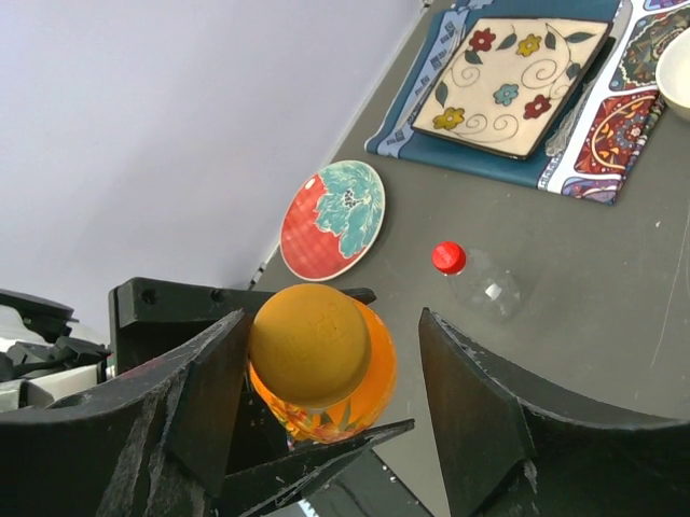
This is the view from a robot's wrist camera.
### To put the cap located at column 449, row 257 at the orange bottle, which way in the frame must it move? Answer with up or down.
down

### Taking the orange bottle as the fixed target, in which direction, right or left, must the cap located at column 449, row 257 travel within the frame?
left

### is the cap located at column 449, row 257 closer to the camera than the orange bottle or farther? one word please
farther

